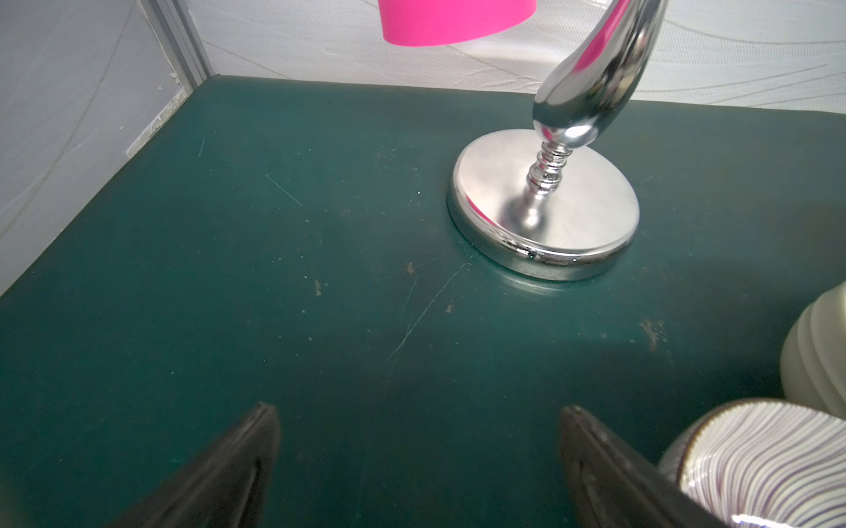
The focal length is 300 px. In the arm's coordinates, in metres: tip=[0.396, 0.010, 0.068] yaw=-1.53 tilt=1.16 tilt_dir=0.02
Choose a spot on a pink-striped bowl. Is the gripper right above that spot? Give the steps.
Pink-striped bowl: pixel (755, 467)
Going straight down, the gripper lands at: (414, 453)
Error right in the picture ≈ 0.131 m
Error up in the picture ≈ -0.007 m
Picture right, in the arm's axes = (cos(yaw), sin(yaw)) = (cos(-1.53), sin(-1.53)) = (0.041, -0.999)
Picture up, in the arm's axes = (-sin(yaw), cos(yaw)) = (0.999, 0.041)
Move = error right * picture right + error up * picture up = 0.131 * (0.041, -0.999) + (-0.007) * (0.999, 0.041) = (-0.002, -0.131) m
New position = tip + move = (0.396, 0.010) + (-0.002, -0.131) = (0.394, -0.121) m
Distance to move = sqrt((-0.002)^2 + (-0.131)^2) = 0.131 m
Lined up (within 0.02 m)? 0.131 >= 0.02, so no
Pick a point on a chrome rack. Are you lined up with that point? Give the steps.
Chrome rack: pixel (544, 206)
Going straight down, the gripper lands at: (414, 453)
Error right in the picture ≈ 0.092 m
Error up in the picture ≈ 0.140 m
Picture right, in the arm's axes = (cos(yaw), sin(yaw)) = (cos(-1.53), sin(-1.53)) = (0.041, -0.999)
Picture up, in the arm's axes = (-sin(yaw), cos(yaw)) = (0.999, 0.041)
Move = error right * picture right + error up * picture up = 0.092 * (0.041, -0.999) + 0.140 * (0.999, 0.041) = (0.144, -0.086) m
New position = tip + move = (0.396, 0.010) + (0.144, -0.086) = (0.540, -0.076) m
Distance to move = sqrt(0.144^2 + (-0.086)^2) = 0.168 m
Lined up (within 0.02 m)? 0.168 >= 0.02, so no
